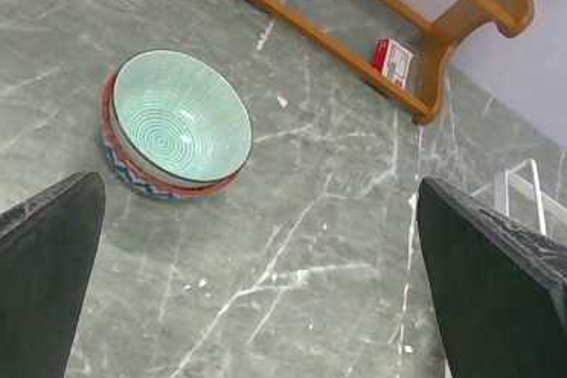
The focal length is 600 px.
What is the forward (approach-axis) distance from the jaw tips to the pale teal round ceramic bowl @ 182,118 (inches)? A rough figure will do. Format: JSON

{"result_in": 8}

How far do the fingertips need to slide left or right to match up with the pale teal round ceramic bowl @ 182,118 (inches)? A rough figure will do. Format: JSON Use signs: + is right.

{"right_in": -3}

